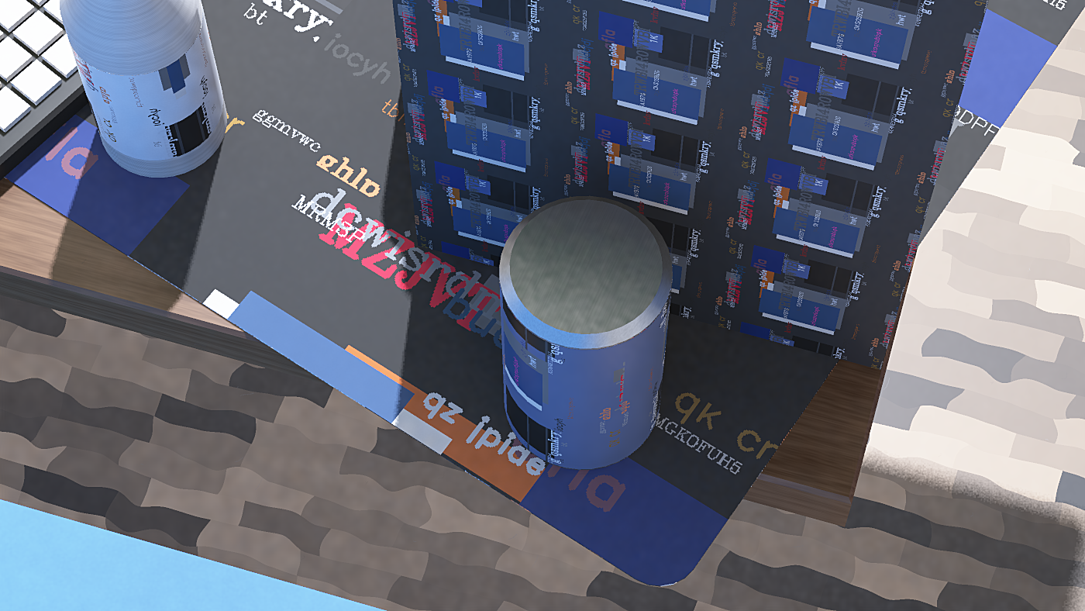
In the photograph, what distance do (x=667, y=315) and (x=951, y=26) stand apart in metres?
0.181

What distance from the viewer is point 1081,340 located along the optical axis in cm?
177.9

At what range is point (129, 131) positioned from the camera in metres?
0.999

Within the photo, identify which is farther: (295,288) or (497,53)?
(295,288)

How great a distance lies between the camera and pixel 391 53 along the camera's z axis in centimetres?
106.3

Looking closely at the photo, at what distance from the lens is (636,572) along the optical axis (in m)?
0.945

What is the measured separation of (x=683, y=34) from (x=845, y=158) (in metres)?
0.084

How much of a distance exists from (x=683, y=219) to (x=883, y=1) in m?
0.186

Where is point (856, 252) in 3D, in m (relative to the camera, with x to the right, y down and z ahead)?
(0.124, -0.021, 0.907)

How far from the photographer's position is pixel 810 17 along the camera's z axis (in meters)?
0.781

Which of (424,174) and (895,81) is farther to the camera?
(424,174)

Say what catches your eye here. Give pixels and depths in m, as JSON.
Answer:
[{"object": "can", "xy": [583, 330], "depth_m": 0.860}]

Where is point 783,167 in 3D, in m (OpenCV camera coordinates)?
(0.091, -0.052, 0.868)

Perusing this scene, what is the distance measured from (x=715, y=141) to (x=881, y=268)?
0.095m

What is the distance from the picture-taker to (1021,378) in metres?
1.764

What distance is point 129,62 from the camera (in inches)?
37.39

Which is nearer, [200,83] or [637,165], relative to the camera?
[637,165]

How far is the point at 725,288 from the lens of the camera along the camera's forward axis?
0.965 meters
